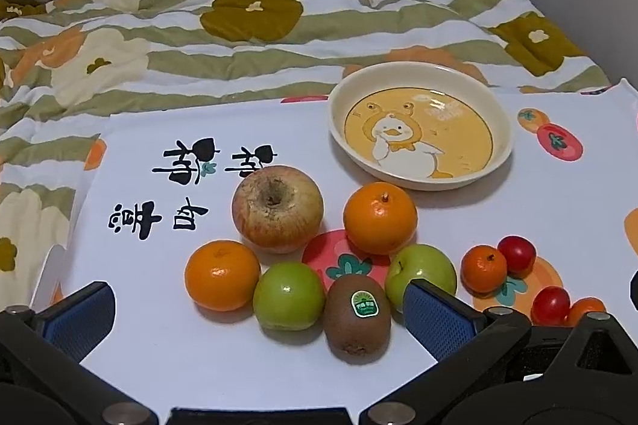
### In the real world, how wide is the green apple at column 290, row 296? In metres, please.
0.051

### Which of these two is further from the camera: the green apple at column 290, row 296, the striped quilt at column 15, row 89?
striped quilt

